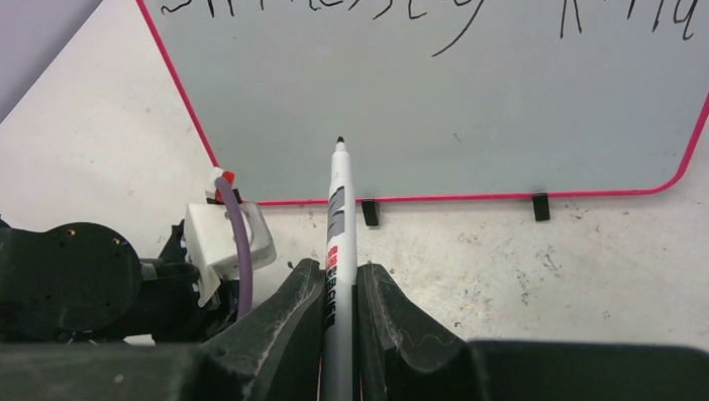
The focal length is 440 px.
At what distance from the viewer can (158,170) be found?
0.54 m

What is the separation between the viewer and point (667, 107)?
33.0 centimetres

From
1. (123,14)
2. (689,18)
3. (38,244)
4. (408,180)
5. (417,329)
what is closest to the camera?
(417,329)

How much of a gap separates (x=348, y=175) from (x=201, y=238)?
156 millimetres

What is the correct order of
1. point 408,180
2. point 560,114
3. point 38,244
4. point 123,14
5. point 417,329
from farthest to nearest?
point 123,14 > point 408,180 > point 560,114 > point 38,244 > point 417,329

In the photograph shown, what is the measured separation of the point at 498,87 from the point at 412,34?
78 millimetres

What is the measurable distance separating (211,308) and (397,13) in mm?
250

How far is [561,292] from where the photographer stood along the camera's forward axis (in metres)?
0.39

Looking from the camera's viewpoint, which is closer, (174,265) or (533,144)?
(174,265)

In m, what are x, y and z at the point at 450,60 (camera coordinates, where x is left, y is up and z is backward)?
(-0.072, 0.105, -0.331)

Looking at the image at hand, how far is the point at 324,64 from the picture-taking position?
0.35m

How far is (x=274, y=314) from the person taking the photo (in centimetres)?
9.1

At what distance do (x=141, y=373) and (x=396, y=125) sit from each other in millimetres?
357

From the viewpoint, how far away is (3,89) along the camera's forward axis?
64.1cm

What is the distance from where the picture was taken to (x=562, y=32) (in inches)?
12.07

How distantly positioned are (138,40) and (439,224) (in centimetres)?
51.9

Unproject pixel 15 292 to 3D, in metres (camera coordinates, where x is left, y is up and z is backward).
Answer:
(0.164, -0.045, -0.207)

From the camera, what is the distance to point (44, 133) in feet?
1.99

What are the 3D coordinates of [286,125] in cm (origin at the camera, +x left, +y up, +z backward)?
(6.1, 6.6, -39.3)

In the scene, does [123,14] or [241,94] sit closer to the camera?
[241,94]

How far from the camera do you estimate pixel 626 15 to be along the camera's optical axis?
0.961 feet

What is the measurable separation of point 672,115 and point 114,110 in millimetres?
628

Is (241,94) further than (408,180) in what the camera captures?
No
